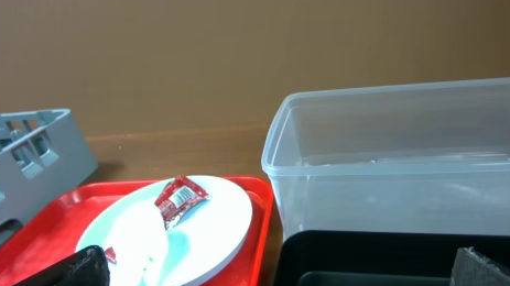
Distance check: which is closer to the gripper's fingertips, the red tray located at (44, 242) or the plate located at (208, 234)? the plate
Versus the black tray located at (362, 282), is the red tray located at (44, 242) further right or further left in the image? left
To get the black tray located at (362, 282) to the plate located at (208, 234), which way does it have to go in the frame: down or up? up
